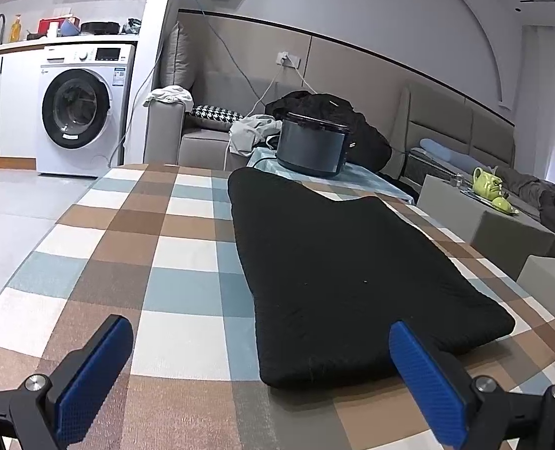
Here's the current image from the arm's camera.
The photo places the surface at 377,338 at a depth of 8 inches.
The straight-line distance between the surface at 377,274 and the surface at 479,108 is 162 inches.
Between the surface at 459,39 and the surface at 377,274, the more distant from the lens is the surface at 459,39.
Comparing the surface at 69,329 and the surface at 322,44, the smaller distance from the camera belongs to the surface at 69,329.
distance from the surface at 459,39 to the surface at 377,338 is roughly 160 inches
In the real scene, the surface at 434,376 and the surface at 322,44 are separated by 121 inches, point to point.
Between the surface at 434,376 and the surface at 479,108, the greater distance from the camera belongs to the surface at 479,108.
